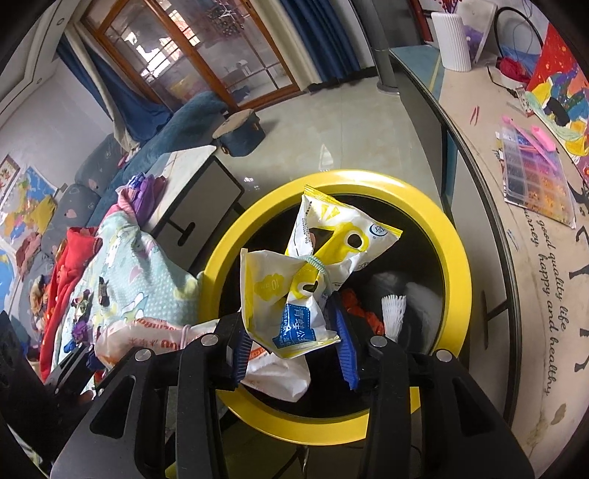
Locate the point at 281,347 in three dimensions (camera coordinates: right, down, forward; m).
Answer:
(-0.005, 0.046, 0.091)

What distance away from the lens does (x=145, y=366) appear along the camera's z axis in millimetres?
56

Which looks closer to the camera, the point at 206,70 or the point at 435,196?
the point at 435,196

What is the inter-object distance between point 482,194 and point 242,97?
96.37 inches

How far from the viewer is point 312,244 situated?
0.12 m

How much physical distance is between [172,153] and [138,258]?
0.97 m

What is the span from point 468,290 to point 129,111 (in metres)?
2.88

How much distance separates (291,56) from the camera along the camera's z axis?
51.69 inches

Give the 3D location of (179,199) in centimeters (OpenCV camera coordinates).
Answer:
(-39.3, -14.8, 70.8)

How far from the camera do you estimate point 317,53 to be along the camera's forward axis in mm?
1220

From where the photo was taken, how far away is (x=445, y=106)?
33.1 cm

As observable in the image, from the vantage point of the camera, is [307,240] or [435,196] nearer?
[307,240]

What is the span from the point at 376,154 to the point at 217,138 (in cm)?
104.5

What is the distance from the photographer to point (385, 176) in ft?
0.68

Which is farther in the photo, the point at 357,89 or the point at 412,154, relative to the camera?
the point at 357,89

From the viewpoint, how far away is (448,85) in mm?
360

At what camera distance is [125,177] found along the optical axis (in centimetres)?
166.5

